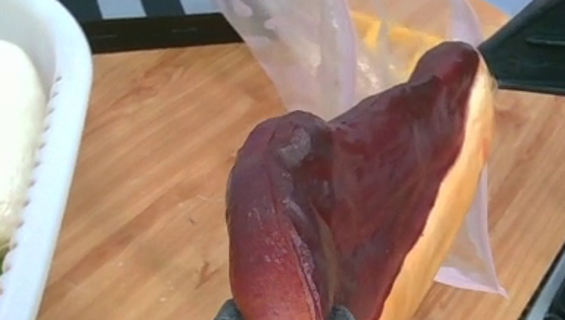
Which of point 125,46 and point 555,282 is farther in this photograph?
point 125,46

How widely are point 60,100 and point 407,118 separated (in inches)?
8.17

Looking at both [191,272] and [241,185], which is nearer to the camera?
[241,185]

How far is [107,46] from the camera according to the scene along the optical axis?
0.57m

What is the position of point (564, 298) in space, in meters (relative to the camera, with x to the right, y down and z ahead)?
(0.233, 0.114, 0.507)

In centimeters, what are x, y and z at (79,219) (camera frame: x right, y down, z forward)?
(-14.8, 4.4, 46.4)

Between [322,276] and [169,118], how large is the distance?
1.420 feet

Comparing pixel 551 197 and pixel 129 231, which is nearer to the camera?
pixel 129 231

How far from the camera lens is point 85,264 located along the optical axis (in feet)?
1.45

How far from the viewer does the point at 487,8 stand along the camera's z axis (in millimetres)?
757

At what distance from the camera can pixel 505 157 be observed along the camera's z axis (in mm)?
606

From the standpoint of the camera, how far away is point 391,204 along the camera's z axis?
0.18m

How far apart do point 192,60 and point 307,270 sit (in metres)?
0.49

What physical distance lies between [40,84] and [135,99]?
0.17 m

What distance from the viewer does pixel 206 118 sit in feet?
1.82

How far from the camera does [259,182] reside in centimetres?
13.6

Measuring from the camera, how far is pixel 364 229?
16.7cm

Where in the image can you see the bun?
(352, 209)
